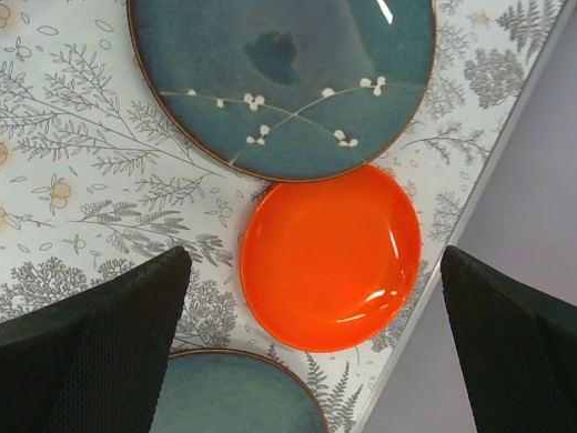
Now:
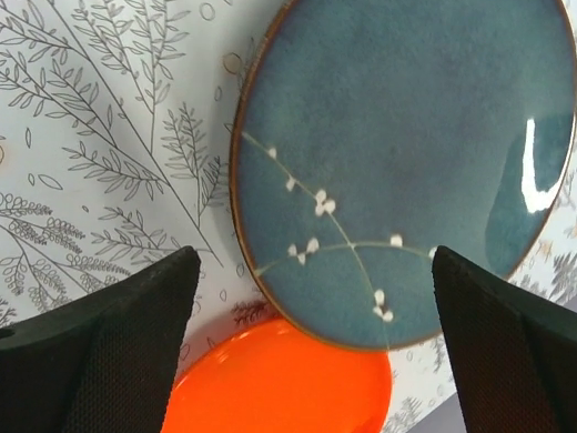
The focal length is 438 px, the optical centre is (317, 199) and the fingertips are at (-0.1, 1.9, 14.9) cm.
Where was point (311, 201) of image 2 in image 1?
[243, 104]
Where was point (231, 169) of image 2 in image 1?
[170, 118]
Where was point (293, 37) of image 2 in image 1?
[149, 22]
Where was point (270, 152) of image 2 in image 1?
[190, 93]
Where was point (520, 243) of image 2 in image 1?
[426, 33]
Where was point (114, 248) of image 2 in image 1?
[156, 201]
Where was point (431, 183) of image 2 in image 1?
[325, 39]
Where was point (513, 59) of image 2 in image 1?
out of view
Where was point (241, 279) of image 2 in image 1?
[242, 178]
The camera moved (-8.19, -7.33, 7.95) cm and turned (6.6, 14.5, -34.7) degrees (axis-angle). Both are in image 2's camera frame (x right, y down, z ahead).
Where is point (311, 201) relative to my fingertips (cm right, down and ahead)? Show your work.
Same point in image 1: (243, 104)
Lens distortion: small
With the camera's turn undone = (243, 104) rotated by (-6.6, -14.5, 34.7) degrees = (189, 90)
Disparity in x = 189 - 311 = -122 px
Pixels from centre = 189 - 317 = -128 px
Depth = (focal length * move right - pixels from centre * move ahead) / disparity = (438 * (-8.19) - (-128) * 7.95) / (-122) = (-3587.22 - (-1017.6)) / (-122) = -2569.62 / (-122) = 21.1 cm
Right of the camera = (x - centre x) * depth / focal length = (311 - 317) * 21.1 / 438 = -0.3 cm
Down from the camera = (y - centre y) * depth / focal length = (201 - 199) * 21.1 / 438 = 0.1 cm
From the fingertips = (right, down, depth) - fingertips = (-0.3, 0.1, 21.1) - (-0.1, 1.9, 14.9) = (-0.2, -1.8, 6.2) cm
Between the fingers? no
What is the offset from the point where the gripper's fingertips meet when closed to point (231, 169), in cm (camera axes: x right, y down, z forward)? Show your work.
Same point in image 1: (170, 118)
Lens distortion: small
With the camera's turn undone = (170, 118) rotated by (-6.6, -14.5, 34.7) degrees = (113, 52)
Disparity in x = 113 - 231 = -118 px
Pixels from centre = 113 - 317 = -204 px
Depth = (focal length * move right - pixels from centre * move ahead) / disparity = (438 * (-8.19) - (-204) * 7.95) / (-118) = (-3587.22 - (-1621.8)) / (-118) = -1965.42 / (-118) = 16.7 cm
Right of the camera = (x - centre x) * depth / focal length = (231 - 317) * 16.7 / 438 = -3.3 cm
Down from the camera = (y - centre y) * depth / focal length = (169 - 199) * 16.7 / 438 = -1.1 cm
From the fingertips = (right, down, depth) - fingertips = (-3.3, -1.1, 16.7) - (-0.1, 1.9, 14.9) = (-3.2, -3.0, 1.8) cm
Between the fingers? no
